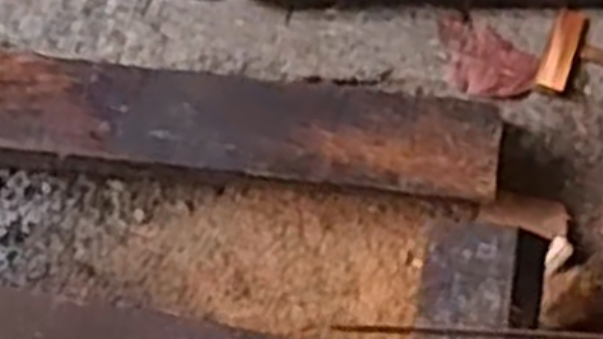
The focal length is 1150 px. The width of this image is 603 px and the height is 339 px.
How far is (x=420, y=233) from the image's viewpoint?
0.769 meters

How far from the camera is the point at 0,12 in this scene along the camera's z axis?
2.737 ft

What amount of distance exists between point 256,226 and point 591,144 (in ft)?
0.771

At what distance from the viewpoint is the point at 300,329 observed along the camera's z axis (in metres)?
0.757

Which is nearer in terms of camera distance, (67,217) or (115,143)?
(115,143)

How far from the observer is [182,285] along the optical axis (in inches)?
31.01

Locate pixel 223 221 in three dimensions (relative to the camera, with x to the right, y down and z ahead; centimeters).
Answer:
(-5.3, 3.6, 79.1)

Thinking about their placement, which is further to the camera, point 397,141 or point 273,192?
point 273,192

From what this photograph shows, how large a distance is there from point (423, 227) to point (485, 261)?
15.7 centimetres

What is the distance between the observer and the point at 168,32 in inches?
32.23

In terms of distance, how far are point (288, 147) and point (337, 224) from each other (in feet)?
0.317

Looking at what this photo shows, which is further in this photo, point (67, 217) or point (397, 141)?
point (67, 217)

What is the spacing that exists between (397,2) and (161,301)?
0.260 meters

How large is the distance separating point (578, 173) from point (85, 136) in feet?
1.061

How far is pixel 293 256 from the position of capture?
76.7cm

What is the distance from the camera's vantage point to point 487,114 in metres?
0.685

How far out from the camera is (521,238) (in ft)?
2.048

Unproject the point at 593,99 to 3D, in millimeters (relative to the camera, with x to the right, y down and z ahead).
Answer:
(200, -49, 780)

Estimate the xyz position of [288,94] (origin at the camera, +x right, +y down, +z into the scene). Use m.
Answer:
(-0.007, -0.045, 0.699)

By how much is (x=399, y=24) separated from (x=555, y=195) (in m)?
0.161

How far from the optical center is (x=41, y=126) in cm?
71.7
